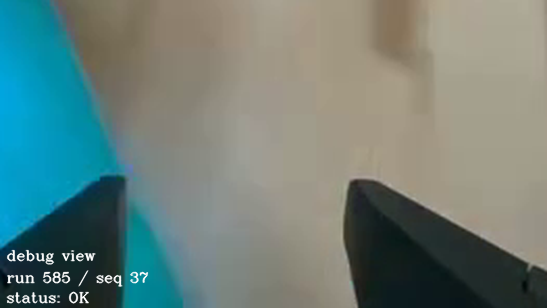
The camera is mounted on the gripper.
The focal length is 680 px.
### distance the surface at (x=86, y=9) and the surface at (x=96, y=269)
13.2 centimeters.

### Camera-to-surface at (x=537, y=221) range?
19.5 centimeters.

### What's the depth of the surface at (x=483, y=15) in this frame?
22.0 centimeters.

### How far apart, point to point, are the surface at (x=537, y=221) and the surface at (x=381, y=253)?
11.5 centimeters.

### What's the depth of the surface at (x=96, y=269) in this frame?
7.9 centimeters.

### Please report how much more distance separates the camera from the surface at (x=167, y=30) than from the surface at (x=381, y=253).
10.1 centimeters.

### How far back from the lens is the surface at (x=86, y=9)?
19.3 centimeters.

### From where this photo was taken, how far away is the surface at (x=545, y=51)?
21.9 centimeters.

